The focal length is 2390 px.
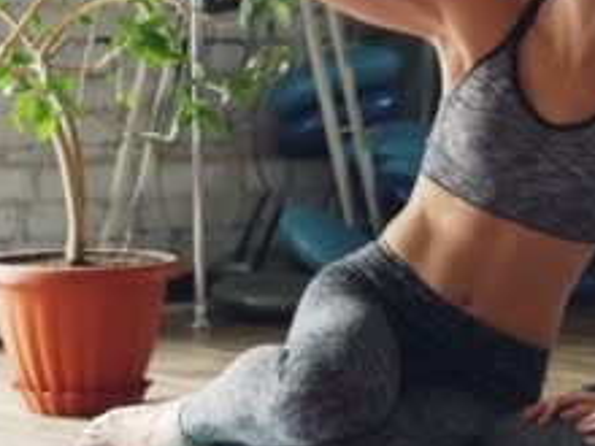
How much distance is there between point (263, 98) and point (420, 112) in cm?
52

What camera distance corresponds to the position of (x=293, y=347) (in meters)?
3.17

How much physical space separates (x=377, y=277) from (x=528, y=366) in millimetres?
239

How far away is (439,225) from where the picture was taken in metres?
3.22

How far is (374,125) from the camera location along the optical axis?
5816mm

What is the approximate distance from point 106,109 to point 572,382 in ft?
5.34

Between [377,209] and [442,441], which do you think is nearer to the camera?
[442,441]

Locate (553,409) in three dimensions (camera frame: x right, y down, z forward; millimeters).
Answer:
(337, 247, 3152)

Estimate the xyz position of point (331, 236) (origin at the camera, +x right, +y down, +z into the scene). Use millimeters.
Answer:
(77, 31, 5478)

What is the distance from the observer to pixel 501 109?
10.4ft

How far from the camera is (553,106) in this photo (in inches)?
126

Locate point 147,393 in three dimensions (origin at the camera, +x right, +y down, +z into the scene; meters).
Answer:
(-0.27, 0.30, 4.31)

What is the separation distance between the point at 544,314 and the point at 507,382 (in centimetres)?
10

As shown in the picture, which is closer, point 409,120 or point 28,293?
point 28,293

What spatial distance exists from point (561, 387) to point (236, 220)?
5.35 feet

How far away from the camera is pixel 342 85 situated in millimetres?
5659

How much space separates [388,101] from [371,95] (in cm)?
4

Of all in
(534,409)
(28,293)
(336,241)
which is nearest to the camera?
(534,409)

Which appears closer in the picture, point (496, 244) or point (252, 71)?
point (496, 244)

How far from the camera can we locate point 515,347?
10.6 ft

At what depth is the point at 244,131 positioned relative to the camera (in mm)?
5892

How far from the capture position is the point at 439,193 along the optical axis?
324cm

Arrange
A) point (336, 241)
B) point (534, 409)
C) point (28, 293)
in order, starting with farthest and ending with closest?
point (336, 241), point (28, 293), point (534, 409)
